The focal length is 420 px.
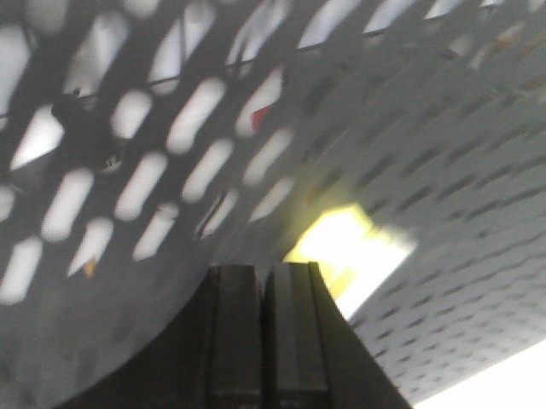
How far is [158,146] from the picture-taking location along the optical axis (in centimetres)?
9.7

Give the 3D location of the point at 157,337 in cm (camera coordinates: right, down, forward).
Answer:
(-1.9, 2.7, 7.6)

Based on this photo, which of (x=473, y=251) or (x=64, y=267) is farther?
(x=473, y=251)

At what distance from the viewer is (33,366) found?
12.4 centimetres

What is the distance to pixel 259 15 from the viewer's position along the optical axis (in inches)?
3.47

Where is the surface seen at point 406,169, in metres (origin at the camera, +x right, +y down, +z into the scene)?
(0.044, -0.006, 0.130)

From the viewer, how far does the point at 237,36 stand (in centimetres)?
8.9

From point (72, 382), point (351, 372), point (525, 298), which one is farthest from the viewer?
point (525, 298)

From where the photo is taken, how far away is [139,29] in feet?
0.27

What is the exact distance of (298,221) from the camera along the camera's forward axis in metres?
0.13

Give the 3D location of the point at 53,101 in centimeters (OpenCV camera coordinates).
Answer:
(-4.1, -1.7, 8.2)

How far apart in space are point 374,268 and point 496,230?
0.182ft

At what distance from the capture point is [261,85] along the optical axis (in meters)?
0.10

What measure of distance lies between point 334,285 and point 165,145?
86 millimetres

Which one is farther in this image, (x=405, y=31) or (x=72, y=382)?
(x=72, y=382)

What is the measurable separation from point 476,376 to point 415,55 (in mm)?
242

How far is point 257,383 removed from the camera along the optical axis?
0.07 m

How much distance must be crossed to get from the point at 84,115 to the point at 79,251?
0.123 ft

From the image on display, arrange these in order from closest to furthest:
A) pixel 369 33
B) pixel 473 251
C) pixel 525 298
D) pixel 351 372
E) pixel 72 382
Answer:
1. pixel 351 372
2. pixel 369 33
3. pixel 72 382
4. pixel 473 251
5. pixel 525 298

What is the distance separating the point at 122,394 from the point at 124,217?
0.166 feet

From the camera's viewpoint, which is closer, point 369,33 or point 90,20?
point 90,20

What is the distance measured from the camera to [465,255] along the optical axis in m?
0.17

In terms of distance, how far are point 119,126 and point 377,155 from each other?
7.1 centimetres
